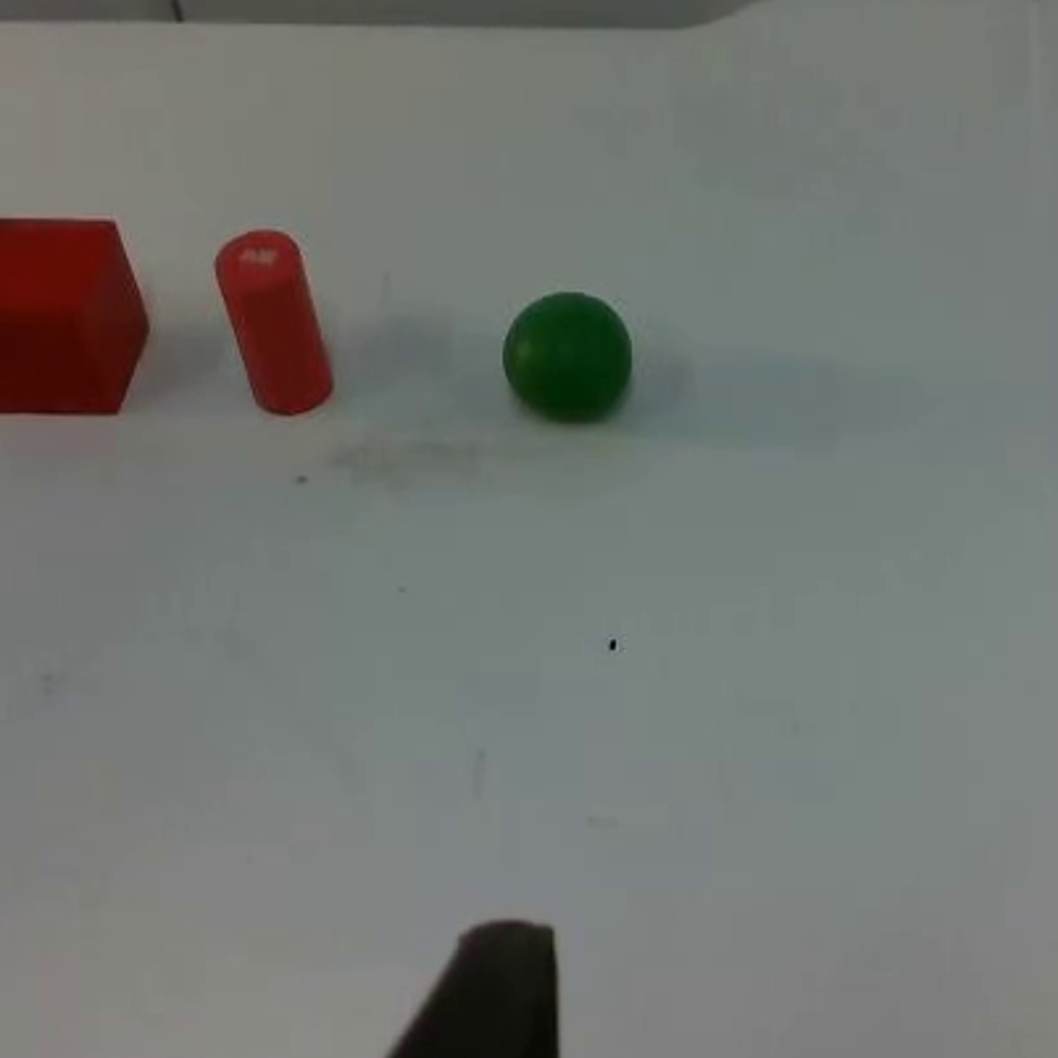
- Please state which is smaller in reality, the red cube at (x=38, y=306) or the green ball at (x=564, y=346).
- the green ball
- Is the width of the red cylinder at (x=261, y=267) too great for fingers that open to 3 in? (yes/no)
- no
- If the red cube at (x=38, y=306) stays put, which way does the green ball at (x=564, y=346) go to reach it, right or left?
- left
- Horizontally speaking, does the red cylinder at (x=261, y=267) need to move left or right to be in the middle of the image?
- right
